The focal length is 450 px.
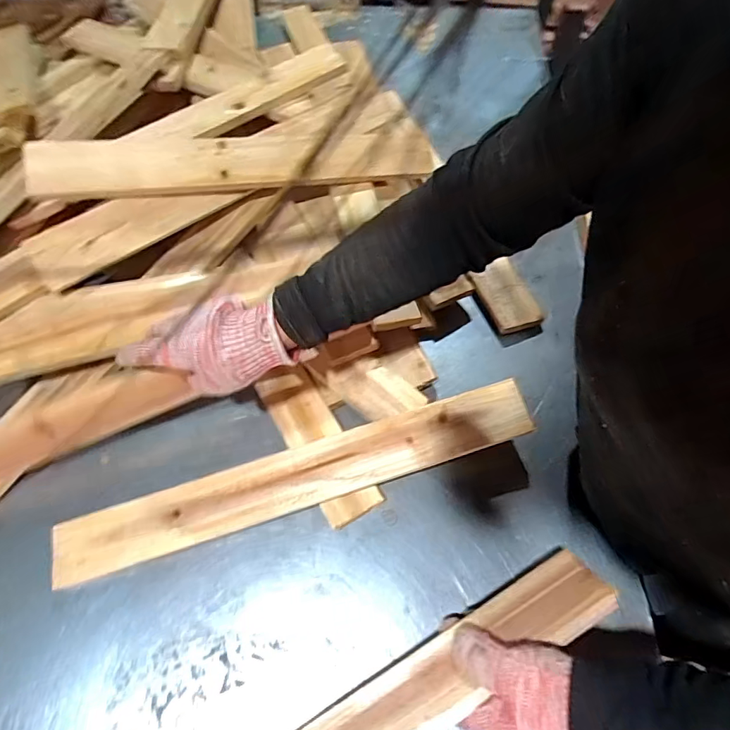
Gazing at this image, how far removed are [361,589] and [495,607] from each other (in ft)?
0.42

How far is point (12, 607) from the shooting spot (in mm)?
430

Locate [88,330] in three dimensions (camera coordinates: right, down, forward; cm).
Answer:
(-29.4, -3.6, 48.3)

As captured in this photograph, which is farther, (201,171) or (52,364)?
(201,171)

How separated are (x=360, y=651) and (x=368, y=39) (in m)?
1.04

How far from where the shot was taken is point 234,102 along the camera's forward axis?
0.64m

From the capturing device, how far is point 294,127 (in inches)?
23.54

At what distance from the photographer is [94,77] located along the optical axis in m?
0.75

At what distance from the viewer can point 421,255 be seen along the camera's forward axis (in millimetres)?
354

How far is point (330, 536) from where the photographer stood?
0.46 meters

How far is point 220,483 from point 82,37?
0.79 meters

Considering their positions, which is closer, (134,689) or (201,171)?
(134,689)

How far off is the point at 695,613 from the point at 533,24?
1056mm

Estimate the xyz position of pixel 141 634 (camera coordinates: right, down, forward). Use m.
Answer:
(-0.205, 0.248, 0.419)

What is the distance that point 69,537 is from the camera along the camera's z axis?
0.44 metres

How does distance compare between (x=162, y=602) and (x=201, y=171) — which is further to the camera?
(x=201, y=171)

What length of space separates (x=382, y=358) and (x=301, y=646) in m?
0.30

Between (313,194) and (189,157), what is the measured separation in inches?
6.30

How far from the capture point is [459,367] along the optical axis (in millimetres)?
554

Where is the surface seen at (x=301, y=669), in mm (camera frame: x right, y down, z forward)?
(-57, 273, 408)

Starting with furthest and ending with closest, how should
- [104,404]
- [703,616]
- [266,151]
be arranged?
1. [266,151]
2. [104,404]
3. [703,616]

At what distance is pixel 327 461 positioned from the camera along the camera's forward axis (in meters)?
0.46

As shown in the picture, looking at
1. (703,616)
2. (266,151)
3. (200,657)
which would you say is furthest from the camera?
(266,151)
